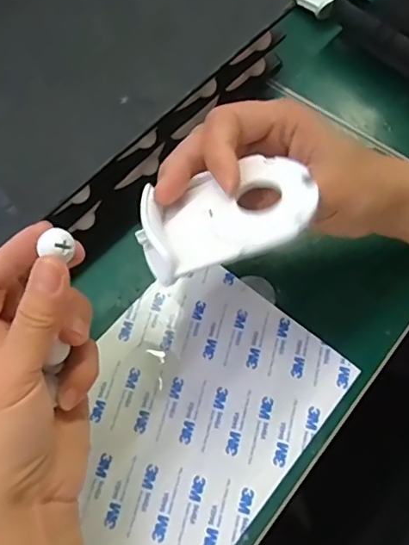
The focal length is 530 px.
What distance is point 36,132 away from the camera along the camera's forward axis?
33.5cm

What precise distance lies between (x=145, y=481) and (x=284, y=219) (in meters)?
0.171

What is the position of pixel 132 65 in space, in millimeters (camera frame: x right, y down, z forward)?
(-50, -142, 357)

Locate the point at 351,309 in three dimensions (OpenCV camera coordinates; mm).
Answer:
(93, 23, 340)

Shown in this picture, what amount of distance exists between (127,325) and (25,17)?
23.7 cm

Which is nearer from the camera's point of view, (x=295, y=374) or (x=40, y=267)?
(x=40, y=267)

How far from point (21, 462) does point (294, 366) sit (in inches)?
6.53

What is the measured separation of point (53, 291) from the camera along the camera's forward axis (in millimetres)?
231

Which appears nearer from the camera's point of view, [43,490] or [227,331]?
[43,490]

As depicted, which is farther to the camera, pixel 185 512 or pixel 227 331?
pixel 227 331

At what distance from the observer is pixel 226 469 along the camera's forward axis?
0.305 metres

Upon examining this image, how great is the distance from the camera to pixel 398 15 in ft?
1.289

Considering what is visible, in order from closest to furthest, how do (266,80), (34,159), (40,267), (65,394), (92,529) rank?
(40,267) < (65,394) < (92,529) < (34,159) < (266,80)

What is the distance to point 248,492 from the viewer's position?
300mm

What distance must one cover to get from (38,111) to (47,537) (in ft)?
0.812

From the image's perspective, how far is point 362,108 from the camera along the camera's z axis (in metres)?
0.408

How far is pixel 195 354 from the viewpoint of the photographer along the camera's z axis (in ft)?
1.092

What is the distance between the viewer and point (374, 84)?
419 mm

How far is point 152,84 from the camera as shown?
34.8 centimetres

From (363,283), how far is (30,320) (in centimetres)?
21.0

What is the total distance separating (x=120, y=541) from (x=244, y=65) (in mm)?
324

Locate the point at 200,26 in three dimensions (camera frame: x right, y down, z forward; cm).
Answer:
(-0.3, -17.3, 36.5)

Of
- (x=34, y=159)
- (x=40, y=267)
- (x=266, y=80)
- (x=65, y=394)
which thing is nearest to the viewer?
(x=40, y=267)
